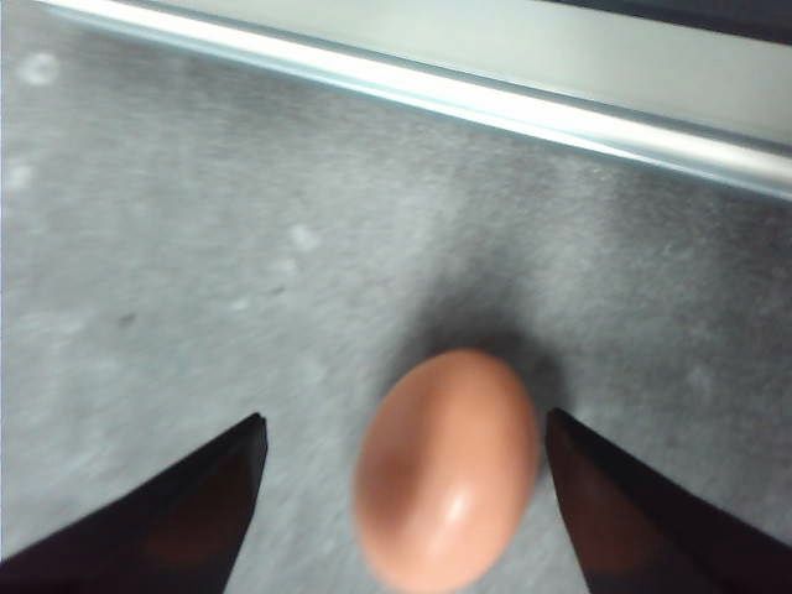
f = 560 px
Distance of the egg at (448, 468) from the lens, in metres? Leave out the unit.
0.12
